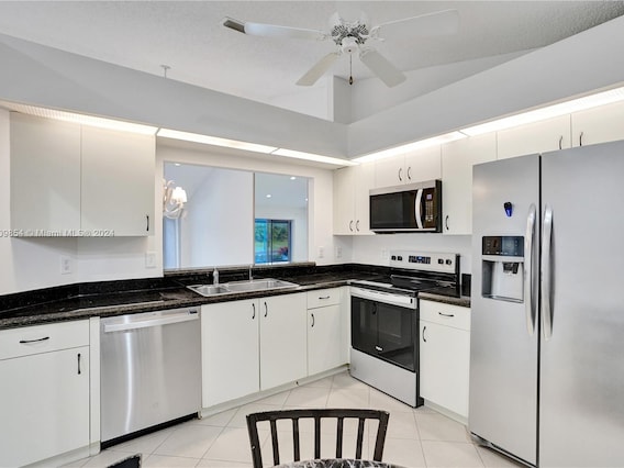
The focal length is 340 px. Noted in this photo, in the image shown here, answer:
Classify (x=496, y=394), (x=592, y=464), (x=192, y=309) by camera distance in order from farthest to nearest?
(x=192, y=309)
(x=496, y=394)
(x=592, y=464)

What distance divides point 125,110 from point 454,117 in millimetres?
2264

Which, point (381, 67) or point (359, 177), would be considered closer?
point (381, 67)

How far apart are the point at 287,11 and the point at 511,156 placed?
5.98ft

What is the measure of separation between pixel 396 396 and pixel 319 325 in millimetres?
876

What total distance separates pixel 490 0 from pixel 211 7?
1.80 m

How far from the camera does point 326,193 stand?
3.92 metres

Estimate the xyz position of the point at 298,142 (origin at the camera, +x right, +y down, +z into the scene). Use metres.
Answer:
(-0.12, -0.83, 3.05)

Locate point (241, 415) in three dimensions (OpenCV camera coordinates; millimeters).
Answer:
(-538, 1393, 2601)

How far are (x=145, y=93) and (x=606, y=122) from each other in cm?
285

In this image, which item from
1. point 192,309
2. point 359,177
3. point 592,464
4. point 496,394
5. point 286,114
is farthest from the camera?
point 359,177

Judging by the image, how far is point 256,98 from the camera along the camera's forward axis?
391 cm

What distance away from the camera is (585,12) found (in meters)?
2.10

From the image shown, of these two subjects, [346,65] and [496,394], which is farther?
[346,65]

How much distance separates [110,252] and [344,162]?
2261 mm

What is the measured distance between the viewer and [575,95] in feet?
5.86

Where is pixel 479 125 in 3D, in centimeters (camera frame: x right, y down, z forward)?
(119, -77, 233)

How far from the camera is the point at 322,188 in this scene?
3885 millimetres

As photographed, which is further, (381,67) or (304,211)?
(304,211)

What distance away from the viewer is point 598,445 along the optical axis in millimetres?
1605

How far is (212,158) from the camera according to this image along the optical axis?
10.4 ft

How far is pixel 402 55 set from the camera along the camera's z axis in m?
2.87

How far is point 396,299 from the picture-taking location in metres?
2.75
